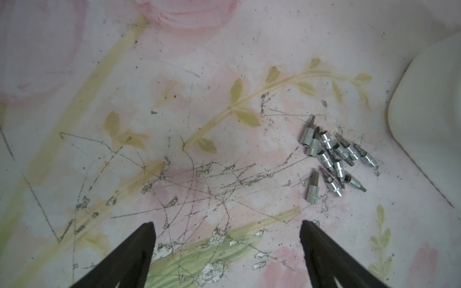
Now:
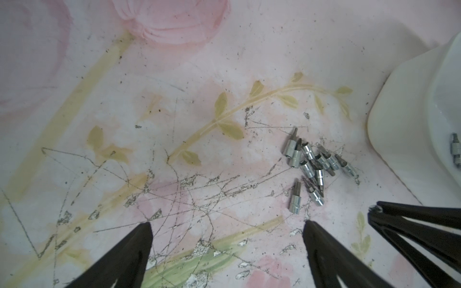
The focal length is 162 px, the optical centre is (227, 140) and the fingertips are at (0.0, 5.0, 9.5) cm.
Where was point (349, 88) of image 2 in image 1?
[369, 75]
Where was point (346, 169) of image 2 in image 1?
[365, 160]
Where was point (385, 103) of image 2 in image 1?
[408, 90]
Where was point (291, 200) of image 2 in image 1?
[309, 190]
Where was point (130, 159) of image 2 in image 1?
[146, 145]
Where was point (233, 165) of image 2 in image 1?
[248, 153]
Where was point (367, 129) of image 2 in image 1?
[387, 118]
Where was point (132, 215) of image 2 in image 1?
[149, 202]
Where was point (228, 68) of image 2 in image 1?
[244, 53]
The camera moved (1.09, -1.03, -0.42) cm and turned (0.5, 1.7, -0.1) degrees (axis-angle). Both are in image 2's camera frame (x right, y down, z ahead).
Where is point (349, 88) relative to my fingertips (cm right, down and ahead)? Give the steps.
Same point in image 1: (369, 75)
Lens distortion: small
With the camera's turn undone = (369, 75) rotated by (-0.5, -1.7, 0.1) degrees = (360, 78)
Parallax in x = 360 - 349 = 11 px
Pixels from centre = 360 - 227 = 133 px
Depth = (focal length * move right - pixels from centre * move ahead) / parallax = (162 * 1.09 - 133 * (-0.42)) / 11 = (176.58 - (-55.86)) / 11 = 232.44 / 11 = 21.1 cm
Right of the camera ~ 15.9 cm
Down from the camera ~ -6.4 cm
From the fingertips = (right, down, depth) - fingertips = (15.9, -6.4, 21.1) - (0.0, 5.0, 9.5) = (15.9, -11.4, 11.6) cm
If I closed now, would that point be between the fingertips? no
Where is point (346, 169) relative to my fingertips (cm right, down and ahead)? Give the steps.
Same point in image 1: (365, 160)
Lens distortion: small
With the camera's turn undone = (365, 160) rotated by (-0.5, -1.7, 0.1) degrees = (357, 161)
Parallax in x = 357 - 346 = 11 px
Pixels from centre = 357 - 227 = 130 px
Depth = (focal length * move right - pixels from centre * move ahead) / parallax = (162 * 1.09 - 130 * (-0.42)) / 11 = (176.58 - (-54.6)) / 11 = 231.18 / 11 = 21.0 cm
Right of the camera ~ 15.4 cm
Down from the camera ~ 3.6 cm
From the fingertips = (right, down, depth) - fingertips = (15.4, 3.6, 21.0) - (0.0, 5.0, 9.5) = (15.4, -1.4, 11.5) cm
If I closed now, would that point be between the fingertips? no
